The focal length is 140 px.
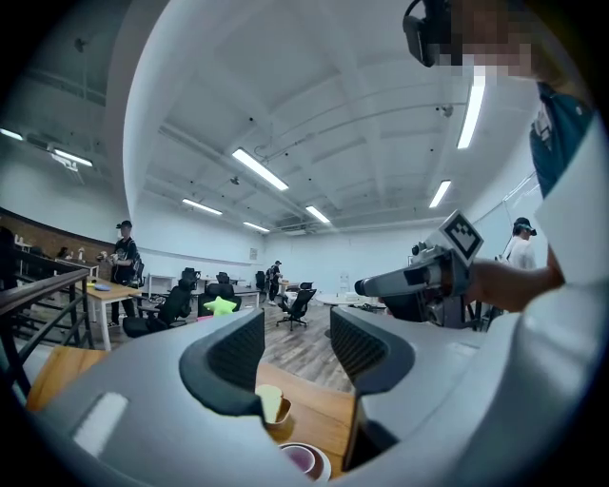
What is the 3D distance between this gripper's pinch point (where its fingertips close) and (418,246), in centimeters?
21.2

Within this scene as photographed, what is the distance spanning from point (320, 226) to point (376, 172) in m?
2.939

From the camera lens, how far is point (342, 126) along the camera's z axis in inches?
86.66

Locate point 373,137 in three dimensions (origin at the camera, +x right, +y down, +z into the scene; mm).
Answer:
(1438, -2066, 2307)

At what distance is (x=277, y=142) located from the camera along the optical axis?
251.4 cm

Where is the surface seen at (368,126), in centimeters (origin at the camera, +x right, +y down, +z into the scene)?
(125.8, -213.0, 210.5)

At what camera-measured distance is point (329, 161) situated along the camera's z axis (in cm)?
308.9

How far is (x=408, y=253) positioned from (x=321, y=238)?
129.70 inches

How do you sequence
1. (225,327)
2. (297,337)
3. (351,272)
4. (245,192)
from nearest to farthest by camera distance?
(225,327) < (297,337) < (245,192) < (351,272)

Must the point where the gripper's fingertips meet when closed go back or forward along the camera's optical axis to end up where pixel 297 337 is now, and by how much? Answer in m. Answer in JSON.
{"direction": "forward", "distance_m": 2.319}

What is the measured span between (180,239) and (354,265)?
20.524ft

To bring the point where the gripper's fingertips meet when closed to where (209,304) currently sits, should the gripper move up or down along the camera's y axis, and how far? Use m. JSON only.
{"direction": "down", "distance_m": 0.644}

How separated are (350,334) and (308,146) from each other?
131.20 inches

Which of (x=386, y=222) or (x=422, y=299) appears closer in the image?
(x=422, y=299)

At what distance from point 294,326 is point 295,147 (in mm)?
3936

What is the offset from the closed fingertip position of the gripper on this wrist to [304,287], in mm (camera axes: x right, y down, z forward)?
(69, 933, 2805)

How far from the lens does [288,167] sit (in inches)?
131.04

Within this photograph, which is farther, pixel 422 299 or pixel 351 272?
pixel 351 272

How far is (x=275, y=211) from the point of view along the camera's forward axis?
18.135 ft

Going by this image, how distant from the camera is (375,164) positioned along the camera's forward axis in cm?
299.1

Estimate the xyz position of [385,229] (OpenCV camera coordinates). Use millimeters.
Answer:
(3037, -401, 4695)

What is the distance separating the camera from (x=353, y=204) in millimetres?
4976

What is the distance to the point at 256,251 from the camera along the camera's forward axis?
241.23 inches

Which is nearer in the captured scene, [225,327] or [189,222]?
[225,327]

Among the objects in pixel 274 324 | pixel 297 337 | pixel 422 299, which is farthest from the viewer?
pixel 274 324

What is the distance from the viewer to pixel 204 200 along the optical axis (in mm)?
4002

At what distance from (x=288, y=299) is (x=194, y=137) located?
402.8 cm
